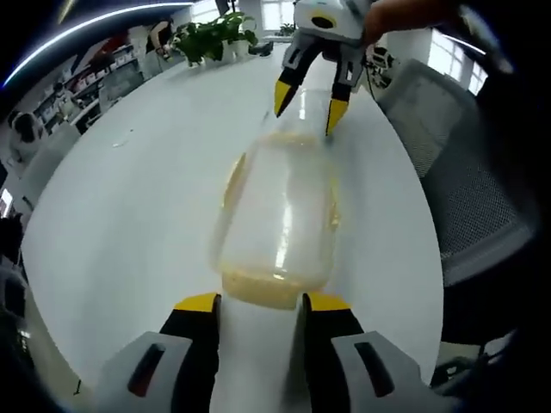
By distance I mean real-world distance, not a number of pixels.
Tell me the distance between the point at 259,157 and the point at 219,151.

roughly 2.4 in

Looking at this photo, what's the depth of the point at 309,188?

It's about 7.6 in away.

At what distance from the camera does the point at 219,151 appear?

It's about 9.4 in away.

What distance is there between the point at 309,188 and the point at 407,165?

About 6.7 in, straight-line.

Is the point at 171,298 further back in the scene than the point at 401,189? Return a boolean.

false

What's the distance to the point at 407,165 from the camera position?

Close to 8.3 in.

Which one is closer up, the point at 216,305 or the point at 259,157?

That's the point at 216,305.

